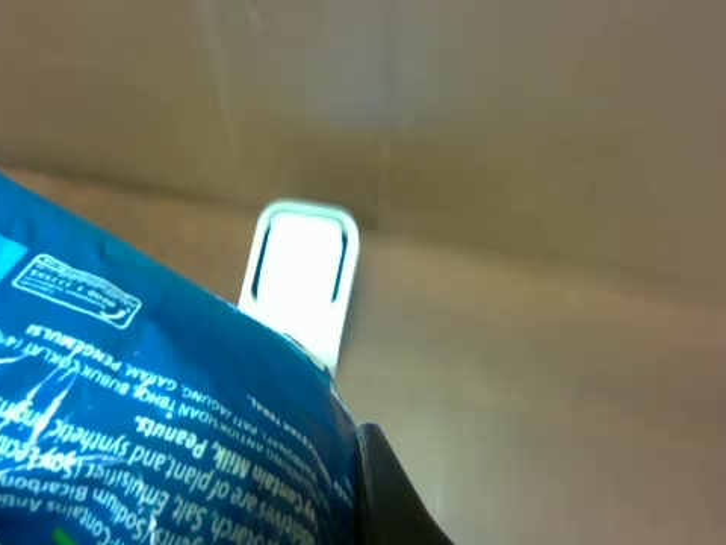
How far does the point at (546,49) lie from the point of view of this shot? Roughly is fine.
The point at (546,49) appears at a camera distance of 33 cm.

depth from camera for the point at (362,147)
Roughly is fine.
The depth of the point at (362,147) is 45 cm.

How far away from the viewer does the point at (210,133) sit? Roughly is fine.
The estimated depth of the point at (210,133) from the camera is 47 cm.

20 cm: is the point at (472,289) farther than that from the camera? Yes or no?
Yes

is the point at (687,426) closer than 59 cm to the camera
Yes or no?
Yes

